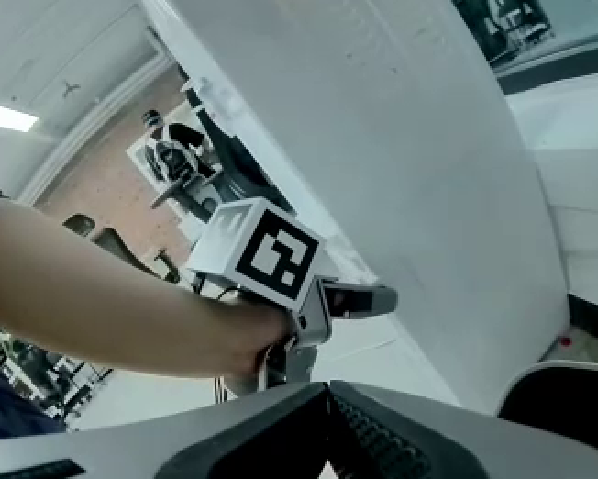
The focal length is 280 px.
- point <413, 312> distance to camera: 30 cm
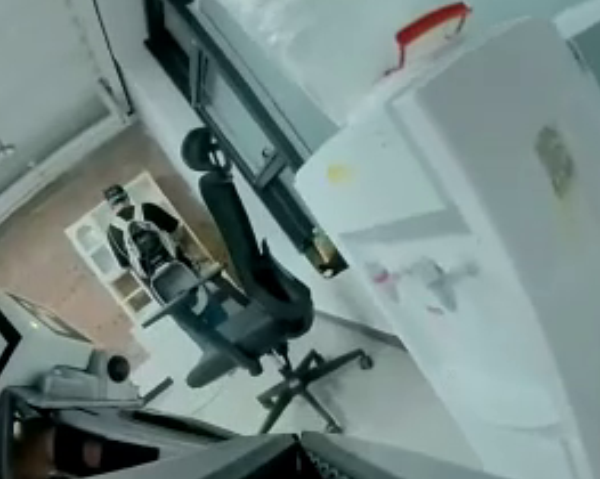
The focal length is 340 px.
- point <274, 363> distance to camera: 147 cm
